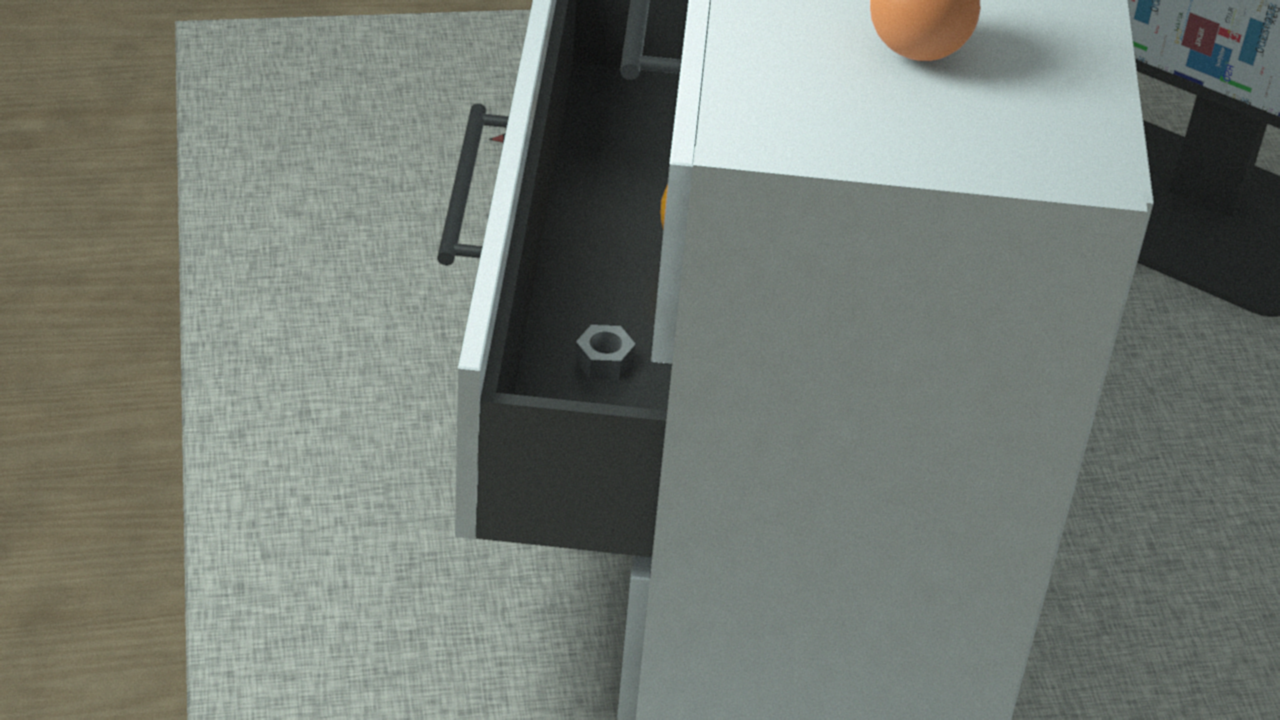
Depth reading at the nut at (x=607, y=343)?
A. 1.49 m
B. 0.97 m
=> A
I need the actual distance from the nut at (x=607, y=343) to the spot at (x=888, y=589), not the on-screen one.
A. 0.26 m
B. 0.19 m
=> A
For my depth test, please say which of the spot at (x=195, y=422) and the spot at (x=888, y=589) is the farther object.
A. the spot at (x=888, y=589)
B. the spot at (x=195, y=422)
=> B
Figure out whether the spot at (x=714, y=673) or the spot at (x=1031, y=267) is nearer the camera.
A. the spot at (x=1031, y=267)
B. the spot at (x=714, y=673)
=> A
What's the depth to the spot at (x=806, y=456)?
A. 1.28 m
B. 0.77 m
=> A
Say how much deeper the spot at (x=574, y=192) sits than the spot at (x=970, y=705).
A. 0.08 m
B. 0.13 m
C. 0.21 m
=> C
